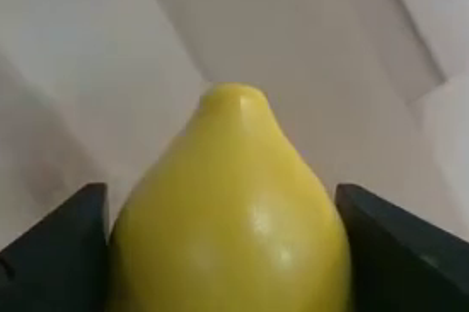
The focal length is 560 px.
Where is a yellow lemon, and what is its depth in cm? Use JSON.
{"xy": [229, 306], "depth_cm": 8.3}
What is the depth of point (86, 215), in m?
0.090
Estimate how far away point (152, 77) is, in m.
0.146
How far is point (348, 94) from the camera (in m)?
0.151
